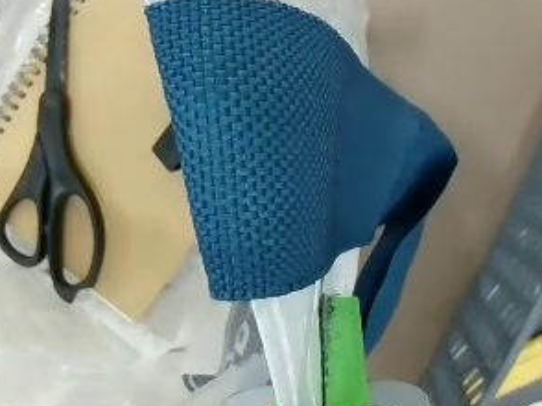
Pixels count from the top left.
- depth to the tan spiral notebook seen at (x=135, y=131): 368 mm.
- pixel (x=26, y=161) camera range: 363 mm.
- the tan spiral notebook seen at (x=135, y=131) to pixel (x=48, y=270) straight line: 95 mm.
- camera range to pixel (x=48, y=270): 373 mm.
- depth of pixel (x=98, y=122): 367 mm.
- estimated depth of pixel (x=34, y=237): 372 mm.
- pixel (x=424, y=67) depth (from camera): 364 mm.
